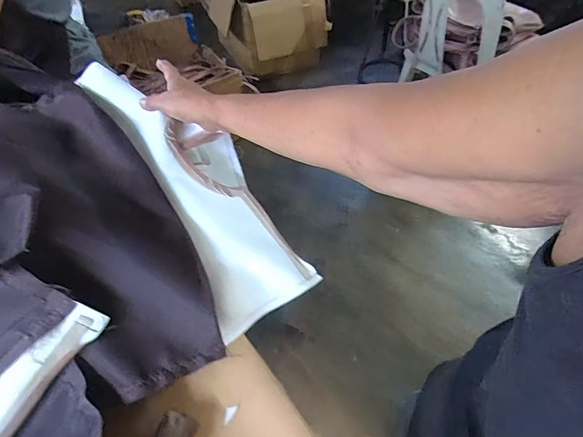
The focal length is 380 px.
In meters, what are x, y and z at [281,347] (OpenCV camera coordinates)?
(-0.031, 0.385, 1.151)

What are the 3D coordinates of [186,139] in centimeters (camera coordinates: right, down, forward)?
(-14.3, -10.8, 52.2)

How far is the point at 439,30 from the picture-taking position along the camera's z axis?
4.529 ft

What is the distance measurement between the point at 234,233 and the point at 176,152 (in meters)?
0.137

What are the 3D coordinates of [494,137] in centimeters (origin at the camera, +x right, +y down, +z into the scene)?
(11.2, -4.4, 21.1)

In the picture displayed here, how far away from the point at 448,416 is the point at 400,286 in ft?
3.276

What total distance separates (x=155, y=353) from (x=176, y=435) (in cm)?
7.2

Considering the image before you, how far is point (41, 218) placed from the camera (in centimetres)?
37.0

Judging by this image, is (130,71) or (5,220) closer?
(5,220)

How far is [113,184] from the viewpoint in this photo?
44.4cm

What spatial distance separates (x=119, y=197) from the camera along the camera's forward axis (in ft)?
1.429

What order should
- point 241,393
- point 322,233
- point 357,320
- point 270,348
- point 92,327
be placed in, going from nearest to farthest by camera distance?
point 92,327, point 241,393, point 270,348, point 357,320, point 322,233

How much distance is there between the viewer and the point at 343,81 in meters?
2.263

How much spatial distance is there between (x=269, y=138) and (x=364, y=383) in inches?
36.97

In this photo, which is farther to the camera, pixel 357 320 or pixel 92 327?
pixel 357 320

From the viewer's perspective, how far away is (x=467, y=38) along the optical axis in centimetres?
131.1

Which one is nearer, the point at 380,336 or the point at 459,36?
the point at 380,336

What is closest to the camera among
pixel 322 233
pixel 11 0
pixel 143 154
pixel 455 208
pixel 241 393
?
pixel 455 208

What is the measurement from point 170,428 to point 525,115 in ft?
1.180

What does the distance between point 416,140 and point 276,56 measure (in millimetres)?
1997

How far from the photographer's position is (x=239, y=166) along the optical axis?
21.64 inches

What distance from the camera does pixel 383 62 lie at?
2202 millimetres

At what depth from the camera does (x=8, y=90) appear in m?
0.599
